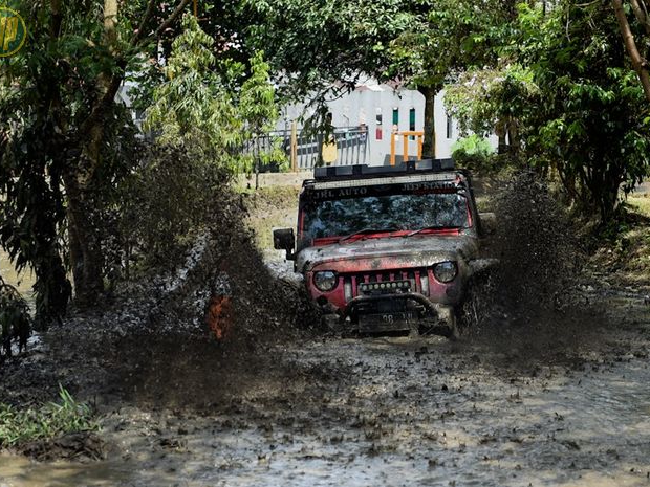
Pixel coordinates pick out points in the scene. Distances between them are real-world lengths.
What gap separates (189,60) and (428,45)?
18.9 ft

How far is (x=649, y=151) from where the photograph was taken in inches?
690

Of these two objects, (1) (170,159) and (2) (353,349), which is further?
(1) (170,159)

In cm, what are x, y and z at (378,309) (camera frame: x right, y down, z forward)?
(51, 62, 1088)

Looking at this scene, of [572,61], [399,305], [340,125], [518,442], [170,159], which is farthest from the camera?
[340,125]

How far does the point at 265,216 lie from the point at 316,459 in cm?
1973

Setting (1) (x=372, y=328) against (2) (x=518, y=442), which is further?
(1) (x=372, y=328)

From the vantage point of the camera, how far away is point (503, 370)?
1020 centimetres

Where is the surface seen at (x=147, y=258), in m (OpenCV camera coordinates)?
(-2.02, 0.17, 13.24)

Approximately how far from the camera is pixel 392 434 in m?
8.06

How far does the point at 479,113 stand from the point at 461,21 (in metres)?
2.08

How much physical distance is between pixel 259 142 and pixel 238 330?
20.1 metres

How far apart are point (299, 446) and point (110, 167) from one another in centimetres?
605

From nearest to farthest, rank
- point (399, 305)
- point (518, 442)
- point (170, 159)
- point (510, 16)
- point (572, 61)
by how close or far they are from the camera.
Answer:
point (518, 442), point (399, 305), point (170, 159), point (572, 61), point (510, 16)

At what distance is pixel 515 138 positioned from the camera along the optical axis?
25.2m

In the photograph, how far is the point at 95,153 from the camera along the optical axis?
12870 mm

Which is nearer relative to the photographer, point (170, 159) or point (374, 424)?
point (374, 424)

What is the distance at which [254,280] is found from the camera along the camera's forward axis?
11.4m

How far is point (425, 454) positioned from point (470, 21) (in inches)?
625

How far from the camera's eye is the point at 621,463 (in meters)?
7.29

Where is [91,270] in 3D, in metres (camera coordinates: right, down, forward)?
(-2.63, 0.31, 13.09)

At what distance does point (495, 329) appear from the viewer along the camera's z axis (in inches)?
453

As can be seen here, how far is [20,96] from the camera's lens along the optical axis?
1198 centimetres
